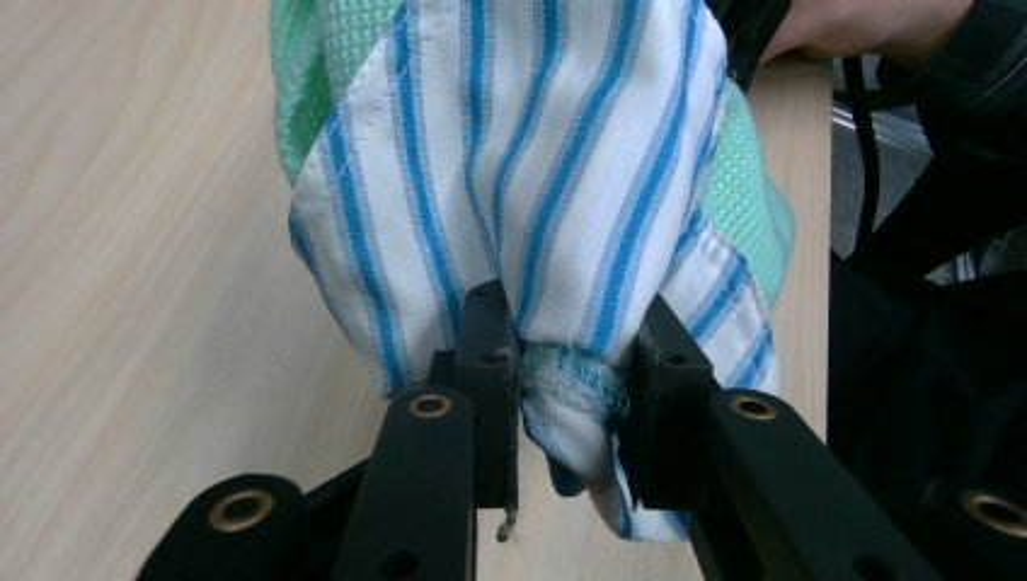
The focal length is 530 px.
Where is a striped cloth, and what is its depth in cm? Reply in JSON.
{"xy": [507, 163], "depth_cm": 8.9}
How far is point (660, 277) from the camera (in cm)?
8.6
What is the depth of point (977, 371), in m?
0.330
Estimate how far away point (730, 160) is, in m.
0.110
